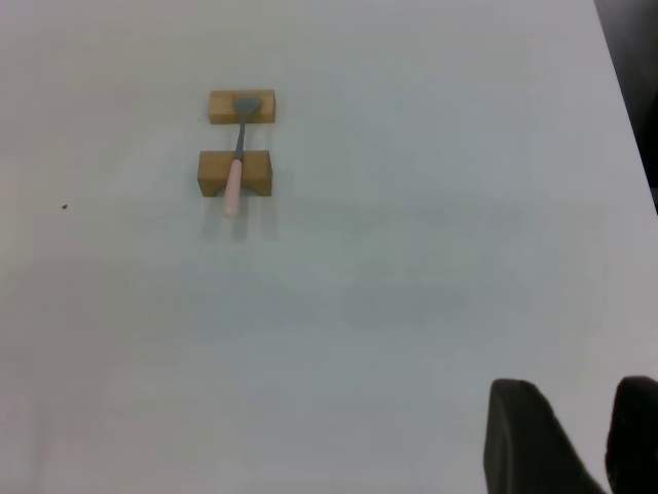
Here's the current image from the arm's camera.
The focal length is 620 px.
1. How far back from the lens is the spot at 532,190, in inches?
21.9in
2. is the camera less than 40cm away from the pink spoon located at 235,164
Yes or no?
no
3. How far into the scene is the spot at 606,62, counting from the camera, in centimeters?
63.6cm
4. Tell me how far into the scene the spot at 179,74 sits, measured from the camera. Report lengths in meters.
0.630m
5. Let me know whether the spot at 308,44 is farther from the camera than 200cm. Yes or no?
no
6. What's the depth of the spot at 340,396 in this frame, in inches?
18.3in
